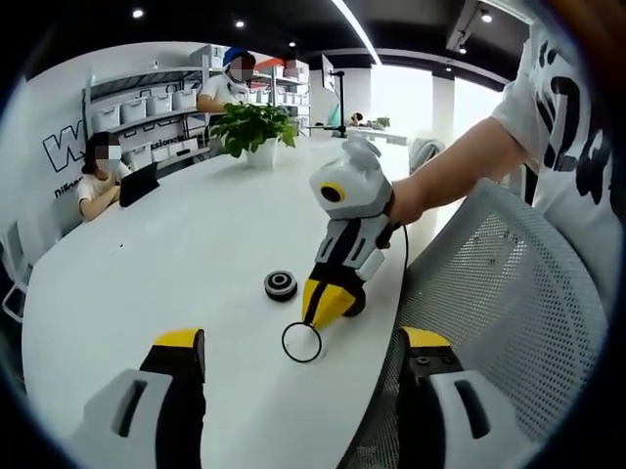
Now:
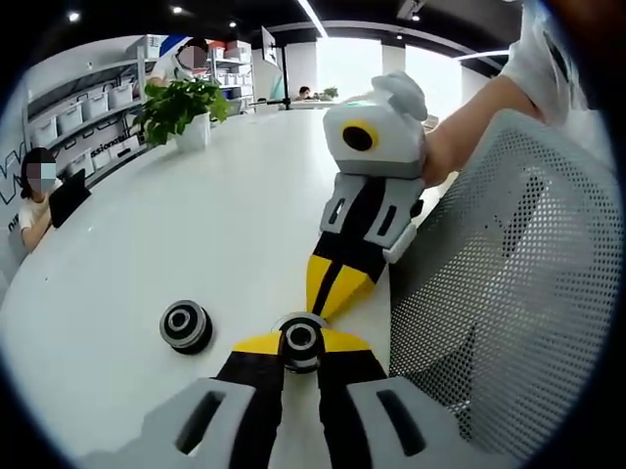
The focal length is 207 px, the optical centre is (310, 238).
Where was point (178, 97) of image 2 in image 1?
[254, 120]
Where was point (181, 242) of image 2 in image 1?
[269, 239]
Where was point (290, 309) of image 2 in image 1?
hidden
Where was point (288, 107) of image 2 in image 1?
[343, 135]
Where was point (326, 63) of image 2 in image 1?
[379, 91]
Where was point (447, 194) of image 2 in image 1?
[442, 231]
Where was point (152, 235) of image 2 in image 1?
[242, 231]
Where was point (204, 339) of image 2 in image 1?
[292, 293]
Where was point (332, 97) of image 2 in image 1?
[384, 126]
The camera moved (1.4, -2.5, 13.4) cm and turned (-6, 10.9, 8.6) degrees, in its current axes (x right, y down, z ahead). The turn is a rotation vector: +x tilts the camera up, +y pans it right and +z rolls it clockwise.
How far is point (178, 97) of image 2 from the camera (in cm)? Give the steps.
In image 1: (254, 120)
Lens distortion: too large to triangulate
Depth by eye ≈ 44.7 cm
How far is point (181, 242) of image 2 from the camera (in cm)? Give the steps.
In image 1: (269, 239)
Lens distortion: too large to triangulate
Depth by eye ≈ 22.3 cm
